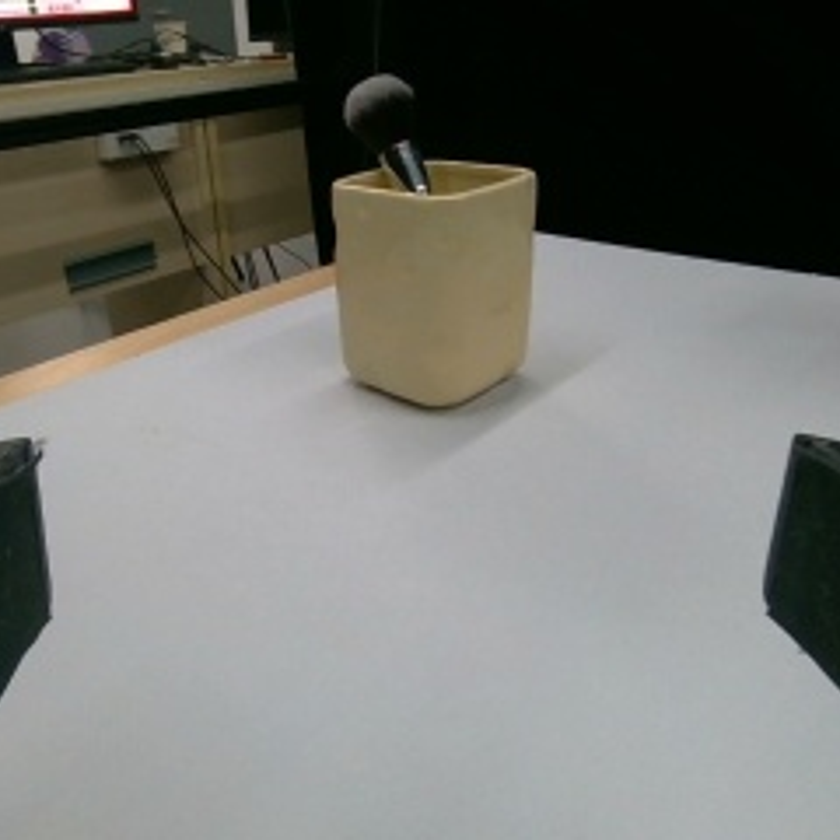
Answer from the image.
the cup how wide
(Unit: cm) Round it. Write numbers in words.

ten centimetres

